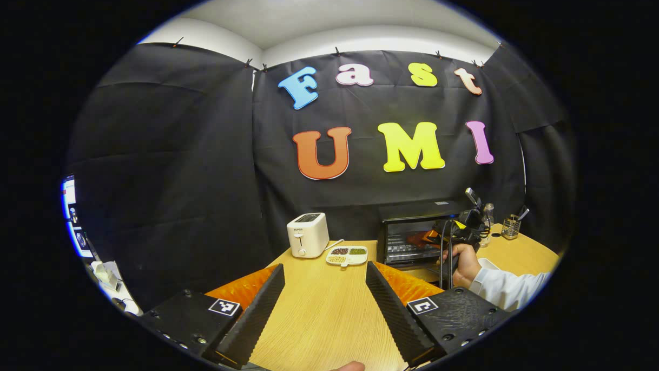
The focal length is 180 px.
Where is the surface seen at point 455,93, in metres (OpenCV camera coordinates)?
(0.793, -0.662, 0.718)

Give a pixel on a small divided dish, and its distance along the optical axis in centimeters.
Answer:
(347,255), 57.6 centimeters

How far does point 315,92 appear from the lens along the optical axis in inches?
34.98

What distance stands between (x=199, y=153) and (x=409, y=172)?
3.231 ft

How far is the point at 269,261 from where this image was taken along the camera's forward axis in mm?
844

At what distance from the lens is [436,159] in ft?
2.515

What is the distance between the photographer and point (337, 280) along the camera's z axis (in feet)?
1.440

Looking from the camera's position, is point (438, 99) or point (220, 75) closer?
point (220, 75)

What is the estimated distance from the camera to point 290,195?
2.899 ft

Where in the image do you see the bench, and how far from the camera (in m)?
(328, 307), 0.315 m

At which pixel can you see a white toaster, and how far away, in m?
[307, 234], 0.581 m

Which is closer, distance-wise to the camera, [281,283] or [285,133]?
[281,283]

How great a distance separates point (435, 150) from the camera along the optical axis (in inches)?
30.30

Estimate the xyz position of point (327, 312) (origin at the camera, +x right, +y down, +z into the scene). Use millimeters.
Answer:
(-4, 329, 296)

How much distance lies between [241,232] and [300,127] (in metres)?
0.695

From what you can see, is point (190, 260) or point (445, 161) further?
point (445, 161)

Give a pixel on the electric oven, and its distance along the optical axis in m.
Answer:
[413,229], 0.646 m

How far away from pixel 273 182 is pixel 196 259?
0.590 m

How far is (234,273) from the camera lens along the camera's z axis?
2.106ft

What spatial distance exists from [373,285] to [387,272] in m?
0.017

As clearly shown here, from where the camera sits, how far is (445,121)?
2.498ft
